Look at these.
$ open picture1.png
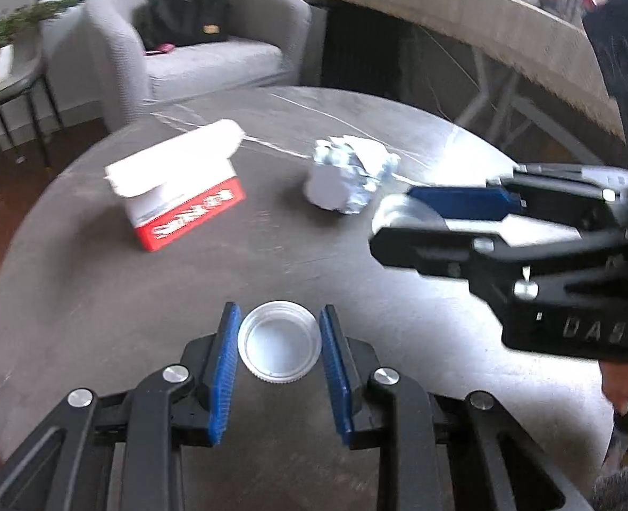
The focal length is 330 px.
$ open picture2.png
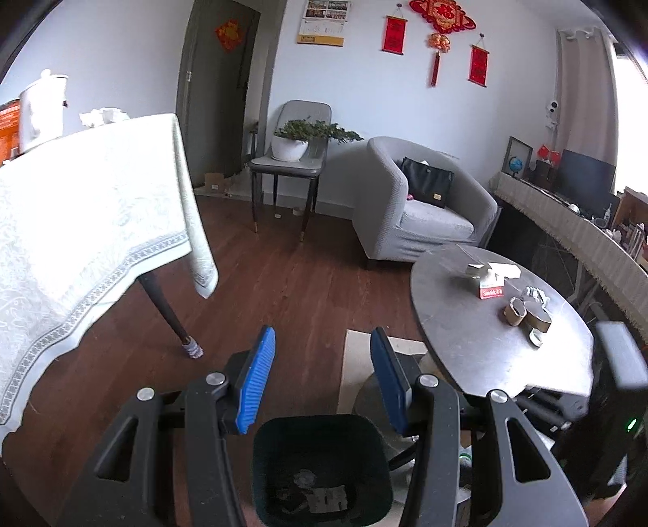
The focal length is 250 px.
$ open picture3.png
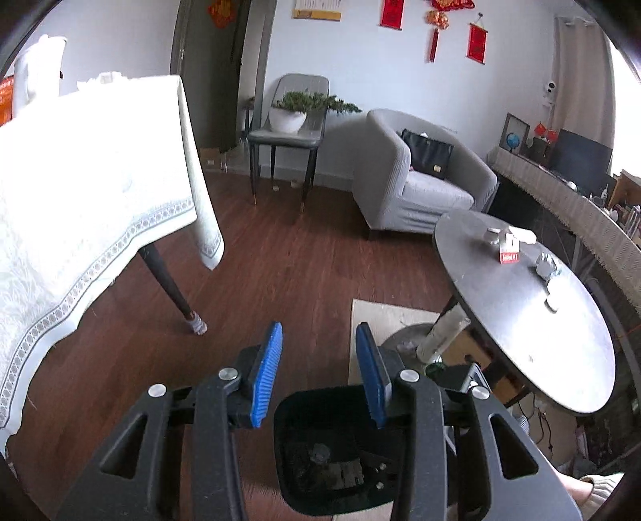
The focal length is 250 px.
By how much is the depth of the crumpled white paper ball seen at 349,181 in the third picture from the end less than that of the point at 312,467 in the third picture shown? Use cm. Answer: 24.6 cm
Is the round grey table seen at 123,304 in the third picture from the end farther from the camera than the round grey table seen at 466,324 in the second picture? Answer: No
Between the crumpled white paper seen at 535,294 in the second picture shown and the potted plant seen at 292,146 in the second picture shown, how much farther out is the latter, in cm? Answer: 96.8 cm
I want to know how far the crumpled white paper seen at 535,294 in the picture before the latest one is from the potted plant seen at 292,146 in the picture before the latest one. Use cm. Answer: 132.9 cm
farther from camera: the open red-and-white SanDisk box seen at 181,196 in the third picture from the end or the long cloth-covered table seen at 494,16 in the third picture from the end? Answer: The long cloth-covered table
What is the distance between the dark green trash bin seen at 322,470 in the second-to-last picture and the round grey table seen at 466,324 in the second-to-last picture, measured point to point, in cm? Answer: 51.3 cm
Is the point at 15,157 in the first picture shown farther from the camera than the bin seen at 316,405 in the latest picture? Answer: Yes
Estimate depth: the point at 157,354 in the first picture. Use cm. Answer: 14.2 cm
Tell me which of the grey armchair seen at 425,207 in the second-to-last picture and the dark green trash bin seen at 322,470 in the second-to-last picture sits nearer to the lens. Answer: The dark green trash bin
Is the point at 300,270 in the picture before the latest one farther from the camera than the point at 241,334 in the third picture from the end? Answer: Yes
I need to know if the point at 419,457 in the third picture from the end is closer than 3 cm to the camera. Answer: No
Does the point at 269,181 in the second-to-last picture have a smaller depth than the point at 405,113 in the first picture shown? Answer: No
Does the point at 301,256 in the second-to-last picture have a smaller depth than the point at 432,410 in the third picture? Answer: No
